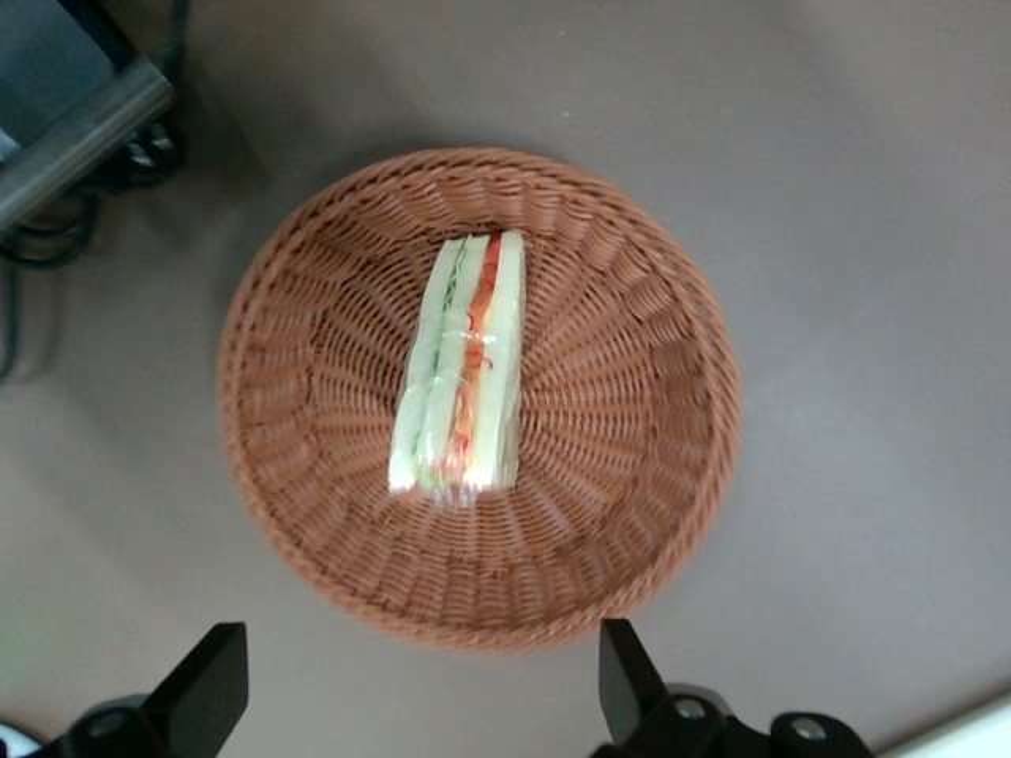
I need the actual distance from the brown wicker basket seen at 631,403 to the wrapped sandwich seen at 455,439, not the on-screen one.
12.6 cm
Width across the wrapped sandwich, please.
5.6 cm
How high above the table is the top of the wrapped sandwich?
10.8 cm
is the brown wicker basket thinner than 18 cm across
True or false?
false
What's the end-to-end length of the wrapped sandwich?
14.4 cm
